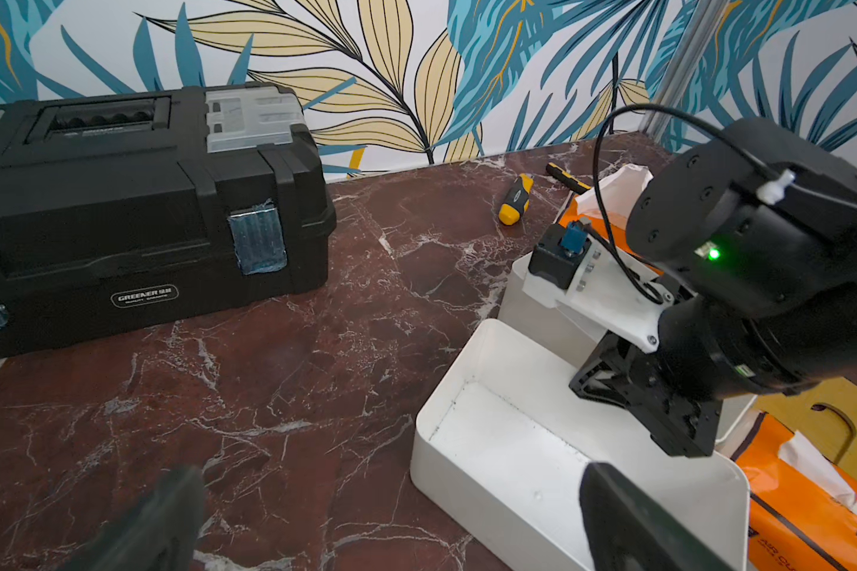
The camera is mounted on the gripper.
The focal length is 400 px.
Operator: To put the orange pack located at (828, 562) at the toolbox located at (28, 224), which way in the frame must it move? Answer with up or down.
Robot: up
Operator: To reach the toolbox located at (28, 224), does the orange pack need to go left or right, judging by the image?
Robot: left
